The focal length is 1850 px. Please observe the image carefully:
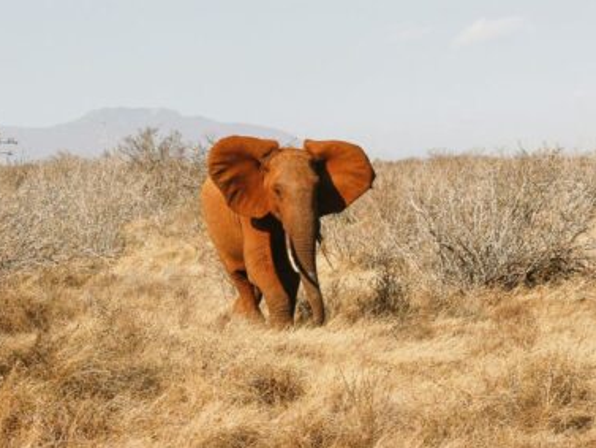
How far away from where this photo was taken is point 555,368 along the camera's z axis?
13300 millimetres

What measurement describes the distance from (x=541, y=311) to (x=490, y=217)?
2.83 metres

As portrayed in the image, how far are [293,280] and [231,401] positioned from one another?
5747 mm

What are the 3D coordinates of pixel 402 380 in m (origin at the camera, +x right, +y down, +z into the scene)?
(0.78, 1.16, 13.77)

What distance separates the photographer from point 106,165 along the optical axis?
165 ft

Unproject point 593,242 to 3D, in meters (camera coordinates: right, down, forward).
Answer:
(3.83, 0.25, 23.93)

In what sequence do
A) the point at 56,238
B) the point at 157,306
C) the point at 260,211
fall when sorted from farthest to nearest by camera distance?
the point at 56,238, the point at 157,306, the point at 260,211

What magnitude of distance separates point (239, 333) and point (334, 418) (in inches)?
216

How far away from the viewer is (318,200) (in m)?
17.5

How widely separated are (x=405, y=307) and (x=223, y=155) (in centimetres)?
364

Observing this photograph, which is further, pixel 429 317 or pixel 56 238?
pixel 56 238

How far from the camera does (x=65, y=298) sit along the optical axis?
20954mm

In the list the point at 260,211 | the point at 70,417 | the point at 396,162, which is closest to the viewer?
the point at 70,417

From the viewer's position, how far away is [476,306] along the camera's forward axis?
19.8 m

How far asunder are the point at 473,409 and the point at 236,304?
8.02 m

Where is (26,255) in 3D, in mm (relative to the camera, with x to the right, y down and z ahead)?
(-3347, 389, 22831)

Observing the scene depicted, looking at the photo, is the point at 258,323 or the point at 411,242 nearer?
the point at 258,323

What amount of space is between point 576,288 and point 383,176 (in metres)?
22.0

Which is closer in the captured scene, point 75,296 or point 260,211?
point 260,211

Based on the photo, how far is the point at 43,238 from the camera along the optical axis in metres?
24.8

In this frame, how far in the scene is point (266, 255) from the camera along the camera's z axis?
57.6 ft

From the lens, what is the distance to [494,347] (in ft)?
52.9

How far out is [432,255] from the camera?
73.3ft
